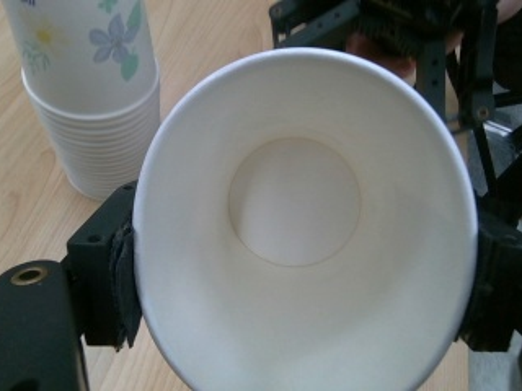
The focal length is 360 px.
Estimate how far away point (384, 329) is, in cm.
8.3
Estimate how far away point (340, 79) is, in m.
0.077
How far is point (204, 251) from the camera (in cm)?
10.2
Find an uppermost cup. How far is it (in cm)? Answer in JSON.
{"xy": [82, 38], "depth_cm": 15.0}
